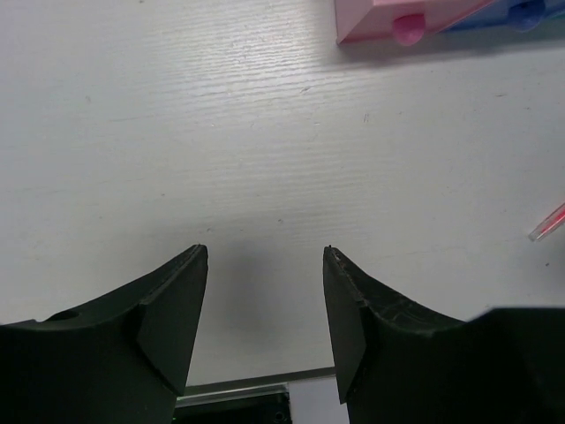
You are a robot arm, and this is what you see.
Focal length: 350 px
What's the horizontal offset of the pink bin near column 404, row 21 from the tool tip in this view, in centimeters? Right: 8.0 cm.
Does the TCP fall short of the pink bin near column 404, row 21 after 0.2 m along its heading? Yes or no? No.
